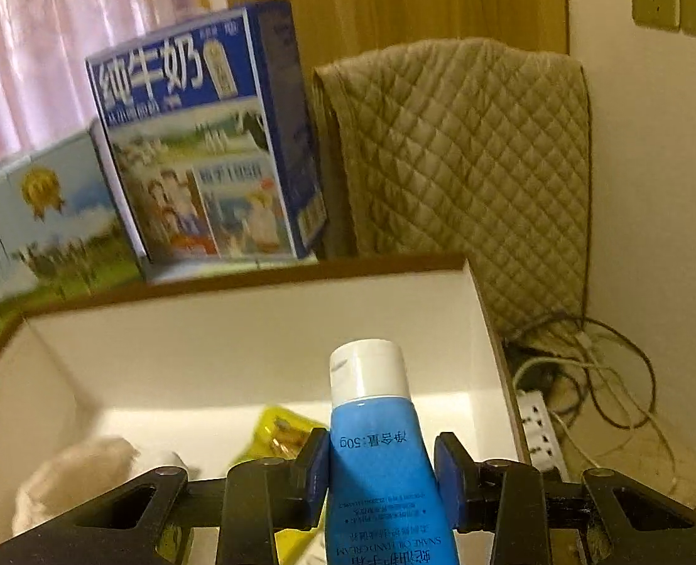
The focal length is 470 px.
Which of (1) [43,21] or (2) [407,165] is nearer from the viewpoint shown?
(2) [407,165]

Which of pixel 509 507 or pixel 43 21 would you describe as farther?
pixel 43 21

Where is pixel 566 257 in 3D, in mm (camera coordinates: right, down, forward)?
(367, -49, 734)

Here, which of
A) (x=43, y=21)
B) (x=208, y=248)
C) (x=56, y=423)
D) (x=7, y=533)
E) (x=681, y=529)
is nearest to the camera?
(x=681, y=529)

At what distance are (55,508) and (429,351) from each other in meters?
0.269

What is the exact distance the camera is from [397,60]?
1.796 feet

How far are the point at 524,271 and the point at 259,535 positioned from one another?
72.7cm

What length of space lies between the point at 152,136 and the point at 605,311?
2.464 feet

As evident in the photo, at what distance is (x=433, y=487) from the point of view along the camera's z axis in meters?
0.119

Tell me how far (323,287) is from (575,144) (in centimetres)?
56.7

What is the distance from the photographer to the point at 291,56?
456 mm

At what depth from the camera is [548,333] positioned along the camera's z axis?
0.772 metres

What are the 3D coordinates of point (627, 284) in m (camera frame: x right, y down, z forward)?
(0.453, -0.006, 0.670)

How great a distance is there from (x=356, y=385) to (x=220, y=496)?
0.210 feet

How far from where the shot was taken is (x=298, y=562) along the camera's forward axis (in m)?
0.231

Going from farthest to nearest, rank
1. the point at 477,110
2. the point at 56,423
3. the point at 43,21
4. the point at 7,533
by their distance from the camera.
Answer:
the point at 43,21 > the point at 477,110 > the point at 56,423 > the point at 7,533

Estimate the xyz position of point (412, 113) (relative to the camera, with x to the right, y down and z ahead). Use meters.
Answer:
(0.079, -0.219, 0.578)

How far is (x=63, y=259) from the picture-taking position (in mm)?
472

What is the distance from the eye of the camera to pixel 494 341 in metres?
0.213

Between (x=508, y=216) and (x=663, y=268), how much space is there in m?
0.252

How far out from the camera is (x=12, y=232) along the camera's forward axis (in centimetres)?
42.9

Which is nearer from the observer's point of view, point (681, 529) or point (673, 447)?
point (681, 529)

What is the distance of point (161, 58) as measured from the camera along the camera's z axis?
41.8 cm
